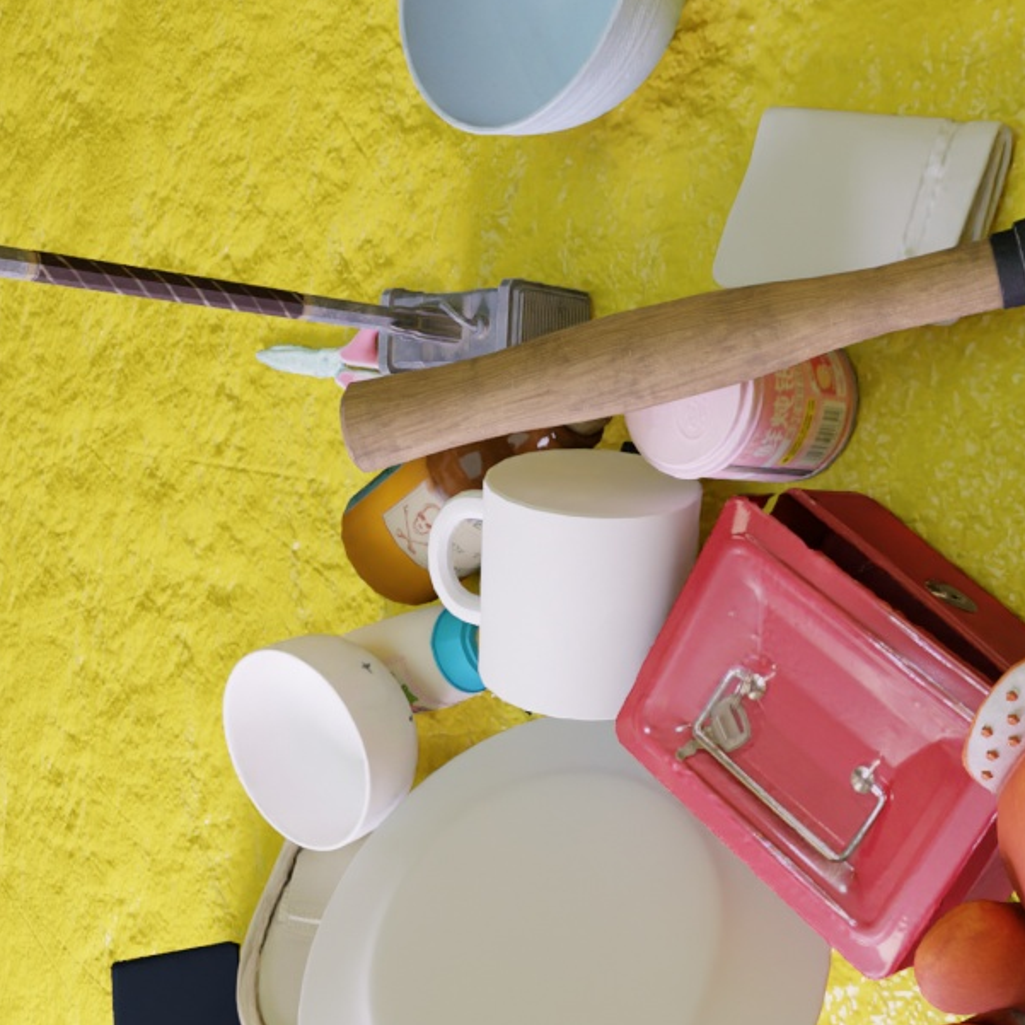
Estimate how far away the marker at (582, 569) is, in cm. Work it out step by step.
Edge pixels: (589, 449), (577, 719)
Actual size parallel to the image plane: about 12.7 cm
Apparent size = sqrt((589 - 577)^2 + (719 - 449)^2) = 270 px
Focal length: about 1560 px
Depth = focal length * actual size / apparent size = 1560 * 12.7 / 270 = 73.4 cm
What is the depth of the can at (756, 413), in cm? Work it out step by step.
Edge pixels: (641, 454), (859, 390)
Actual size parallel to the image plane: about 9.2 cm
Apparent size = sqrt((859 - 641)^2 + (454 - 390)^2) = 227 px
Depth = focal length * actual size / apparent size = 1560 * 9.2 / 227 = 63.2 cm
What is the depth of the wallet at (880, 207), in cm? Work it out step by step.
Edge pixels: (733, 201), (996, 217)
Actual size parallel to the image plane: about 10.5 cm
Apparent size = sqrt((996 - 733)^2 + (217 - 201)^2) = 263 px
Depth = focal length * actual size / apparent size = 1560 * 10.5 / 263 = 62.3 cm
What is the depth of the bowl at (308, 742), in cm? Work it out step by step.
Edge pixels: (319, 635), (319, 850)
Actual size parallel to the image plane: about 10.5 cm
Apparent size = 850 - 635 = 215 px
Depth = focal length * actual size / apparent size = 1560 * 10.5 / 215 = 76.2 cm
